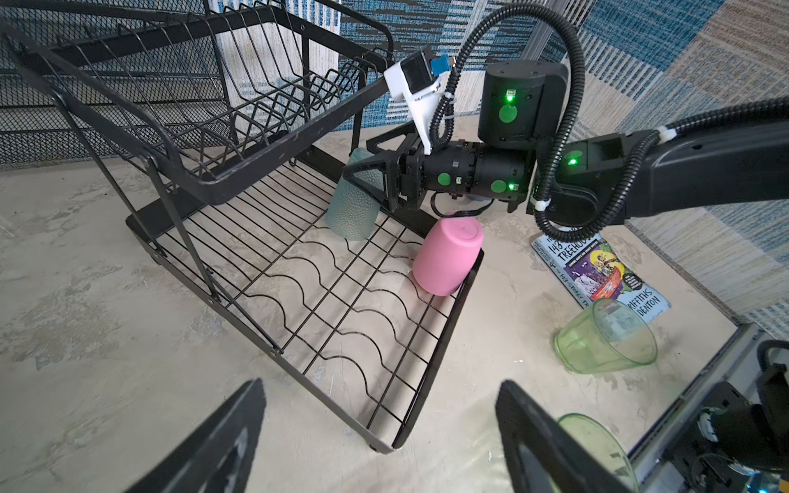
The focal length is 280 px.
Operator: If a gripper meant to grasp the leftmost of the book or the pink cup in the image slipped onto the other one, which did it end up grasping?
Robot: The book
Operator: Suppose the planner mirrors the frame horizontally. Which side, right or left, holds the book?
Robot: Left
